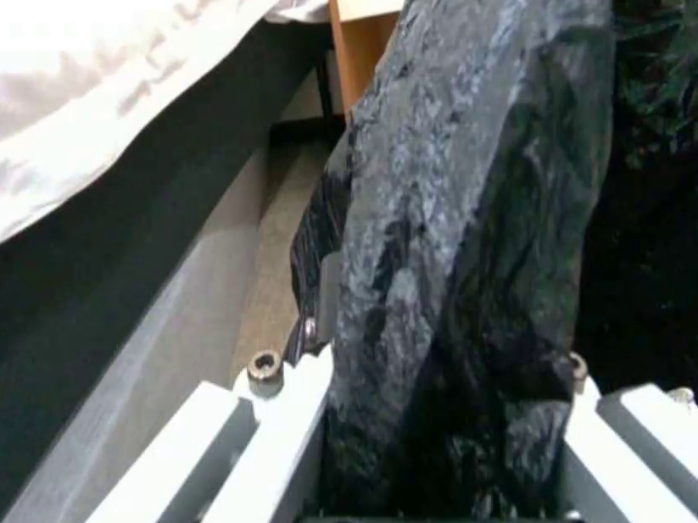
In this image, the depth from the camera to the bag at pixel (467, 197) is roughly 0.061 metres.
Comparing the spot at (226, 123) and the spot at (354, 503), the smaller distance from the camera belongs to the spot at (354, 503).
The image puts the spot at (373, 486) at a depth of 0.076 metres.
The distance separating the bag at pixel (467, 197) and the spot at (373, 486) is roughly 0.043 metres.
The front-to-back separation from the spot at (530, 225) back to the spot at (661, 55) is 0.071 metres.
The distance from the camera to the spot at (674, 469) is 0.069 metres.
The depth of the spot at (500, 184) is 0.060 metres.
